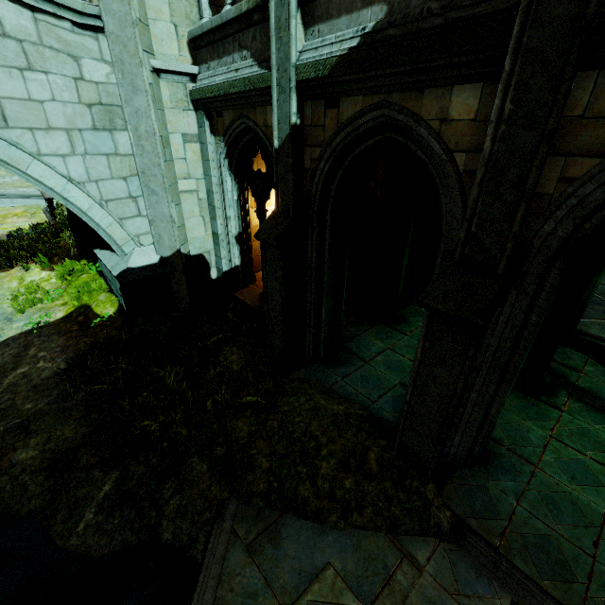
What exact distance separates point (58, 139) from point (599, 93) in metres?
7.61

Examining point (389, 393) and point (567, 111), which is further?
point (389, 393)

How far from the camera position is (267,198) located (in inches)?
254

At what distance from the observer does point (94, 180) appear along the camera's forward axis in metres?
6.10

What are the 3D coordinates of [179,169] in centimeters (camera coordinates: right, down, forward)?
(-279, -300, 684)

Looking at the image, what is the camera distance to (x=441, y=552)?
3.78 meters

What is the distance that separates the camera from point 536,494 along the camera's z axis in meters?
4.23

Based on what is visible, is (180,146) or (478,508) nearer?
(478,508)

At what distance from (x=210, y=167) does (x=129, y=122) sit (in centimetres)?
169

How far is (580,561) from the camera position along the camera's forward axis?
357 centimetres

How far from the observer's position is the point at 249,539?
3881mm

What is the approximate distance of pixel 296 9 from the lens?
3869 millimetres

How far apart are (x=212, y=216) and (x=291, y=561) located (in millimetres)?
6945

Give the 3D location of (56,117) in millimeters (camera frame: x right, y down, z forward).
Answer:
(-4417, -3315, 5426)

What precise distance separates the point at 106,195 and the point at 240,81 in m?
3.62

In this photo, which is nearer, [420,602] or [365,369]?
[420,602]

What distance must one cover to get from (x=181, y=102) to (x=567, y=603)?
31.9 feet

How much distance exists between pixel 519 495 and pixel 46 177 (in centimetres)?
934

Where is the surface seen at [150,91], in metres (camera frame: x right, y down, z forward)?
(-2.88, -4.01, 5.73)

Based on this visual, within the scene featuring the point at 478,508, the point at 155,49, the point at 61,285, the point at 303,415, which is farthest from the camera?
the point at 61,285

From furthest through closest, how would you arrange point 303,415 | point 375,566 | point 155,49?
1. point 155,49
2. point 303,415
3. point 375,566

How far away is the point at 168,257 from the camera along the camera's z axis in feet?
23.4

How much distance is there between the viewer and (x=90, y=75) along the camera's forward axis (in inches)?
217
